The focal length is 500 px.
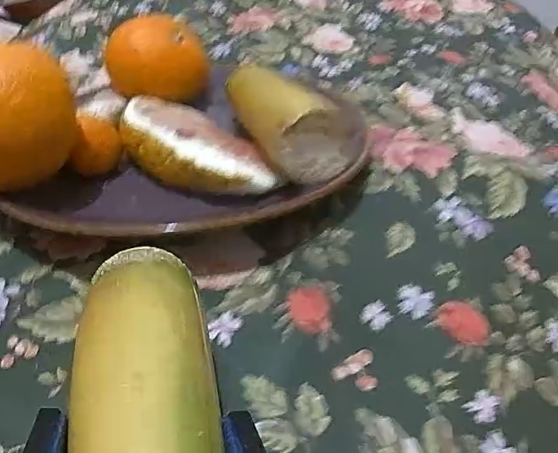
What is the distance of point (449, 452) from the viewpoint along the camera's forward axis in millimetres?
143

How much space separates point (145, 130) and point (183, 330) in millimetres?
136

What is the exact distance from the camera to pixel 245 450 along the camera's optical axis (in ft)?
0.314

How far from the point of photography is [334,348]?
0.549ft

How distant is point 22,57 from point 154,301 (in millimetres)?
127

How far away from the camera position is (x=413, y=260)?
203 mm

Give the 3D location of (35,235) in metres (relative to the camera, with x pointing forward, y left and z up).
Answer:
(0.212, 0.110, -0.002)

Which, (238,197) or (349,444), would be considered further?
(238,197)

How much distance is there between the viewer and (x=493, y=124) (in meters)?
0.316

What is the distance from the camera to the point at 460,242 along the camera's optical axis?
21.4 centimetres

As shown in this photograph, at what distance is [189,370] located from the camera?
0.108 meters

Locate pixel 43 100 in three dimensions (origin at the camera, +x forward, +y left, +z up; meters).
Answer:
(0.179, 0.088, 0.052)

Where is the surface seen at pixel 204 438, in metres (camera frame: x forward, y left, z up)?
(0.096, 0.014, -0.043)

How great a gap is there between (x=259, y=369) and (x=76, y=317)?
74mm

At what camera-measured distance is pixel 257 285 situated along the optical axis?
186 millimetres

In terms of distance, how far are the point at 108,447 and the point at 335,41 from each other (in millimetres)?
381

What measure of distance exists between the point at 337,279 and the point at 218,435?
9.8 cm

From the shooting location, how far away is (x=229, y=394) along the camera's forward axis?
15.1 cm

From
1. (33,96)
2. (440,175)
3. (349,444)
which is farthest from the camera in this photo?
(440,175)

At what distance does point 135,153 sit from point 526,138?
252 millimetres

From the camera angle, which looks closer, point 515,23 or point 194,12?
point 194,12

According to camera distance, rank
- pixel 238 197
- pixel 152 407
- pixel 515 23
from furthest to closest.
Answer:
pixel 515 23 → pixel 238 197 → pixel 152 407

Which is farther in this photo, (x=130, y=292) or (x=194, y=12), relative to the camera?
(x=194, y=12)
